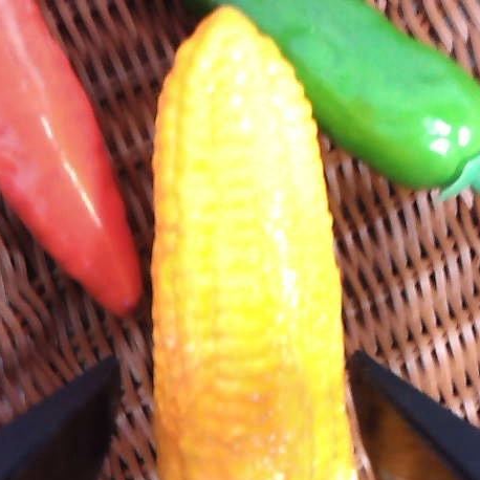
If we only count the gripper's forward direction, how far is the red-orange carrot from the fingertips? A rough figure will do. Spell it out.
Eighteen millimetres.
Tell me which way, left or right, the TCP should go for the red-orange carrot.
Left.
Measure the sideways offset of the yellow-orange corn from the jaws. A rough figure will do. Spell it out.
Two millimetres to the right.
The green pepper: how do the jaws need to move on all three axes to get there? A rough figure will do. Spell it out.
Thirty-six millimetres to the right / sixty-six millimetres up / twenty-one millimetres forward.
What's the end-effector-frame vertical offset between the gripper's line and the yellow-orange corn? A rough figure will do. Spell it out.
Twenty-two millimetres up.
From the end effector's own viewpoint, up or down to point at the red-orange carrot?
Up.
